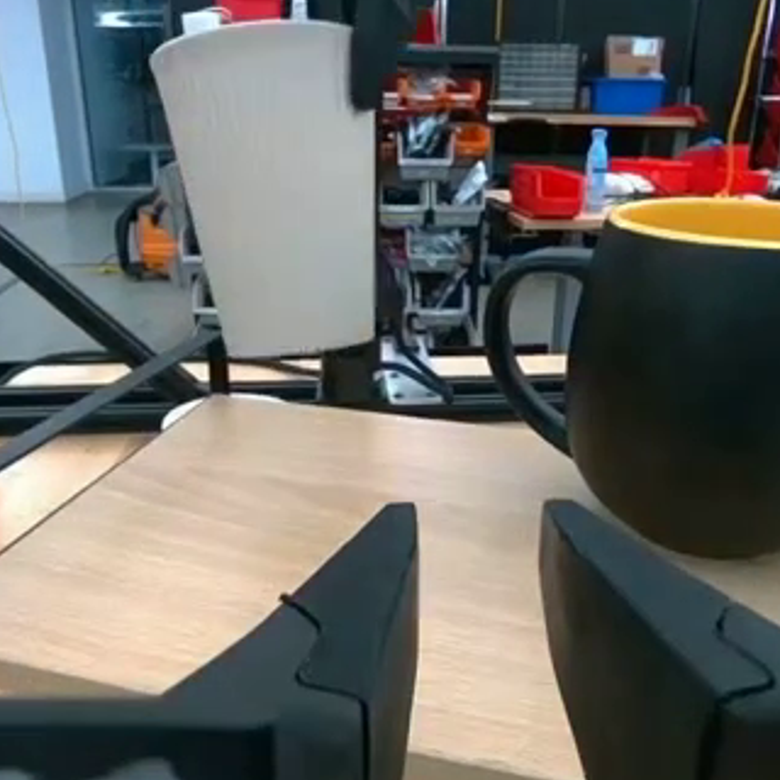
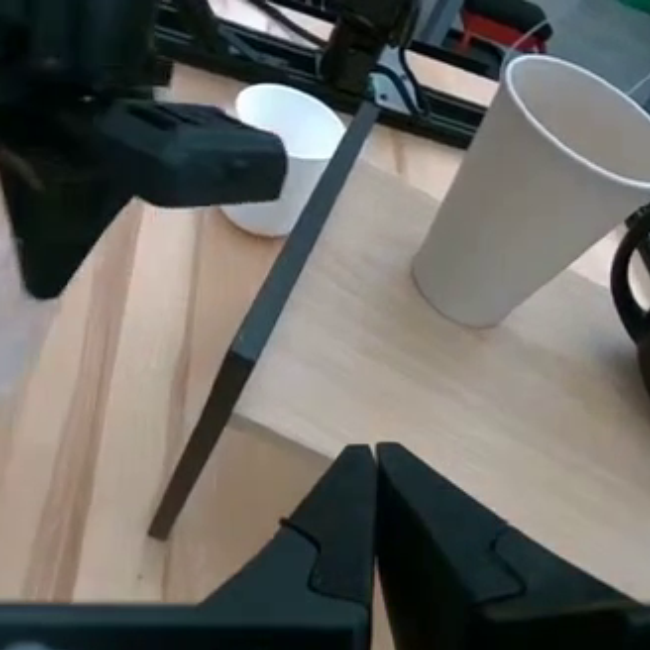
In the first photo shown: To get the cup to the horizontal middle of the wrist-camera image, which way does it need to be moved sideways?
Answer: right
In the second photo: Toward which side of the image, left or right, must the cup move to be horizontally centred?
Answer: left
